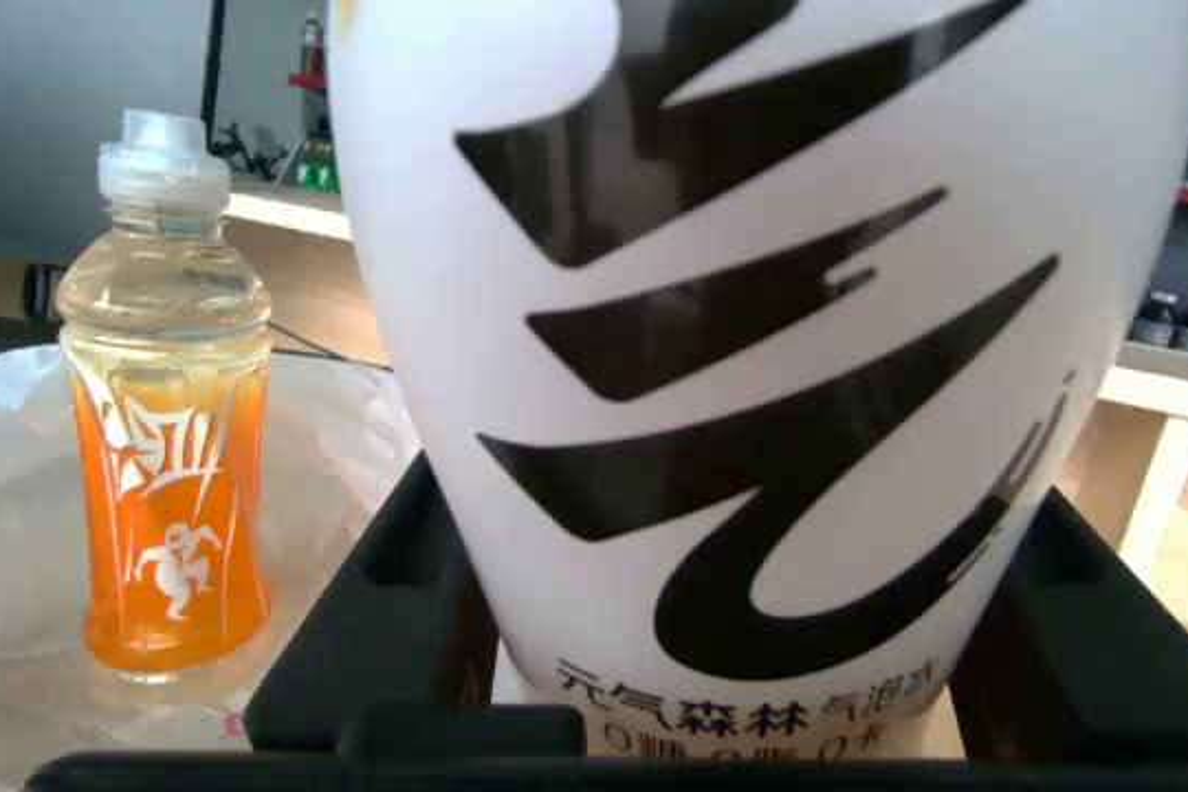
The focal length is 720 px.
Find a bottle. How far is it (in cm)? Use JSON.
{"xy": [161, 295], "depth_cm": 25.5}
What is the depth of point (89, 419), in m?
0.264
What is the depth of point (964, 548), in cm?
6.5
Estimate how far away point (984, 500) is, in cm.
6.2
